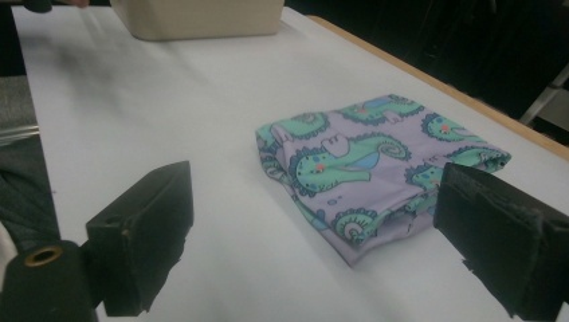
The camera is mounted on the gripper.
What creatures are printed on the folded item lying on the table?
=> Green seahorses
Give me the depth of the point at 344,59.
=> about 49.1 cm
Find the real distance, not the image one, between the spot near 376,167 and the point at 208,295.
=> about 15.4 cm
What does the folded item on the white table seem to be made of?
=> It seems to be made of soft fabric.
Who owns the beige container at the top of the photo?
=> The photo doesn't show who owns it, so I can't tell.
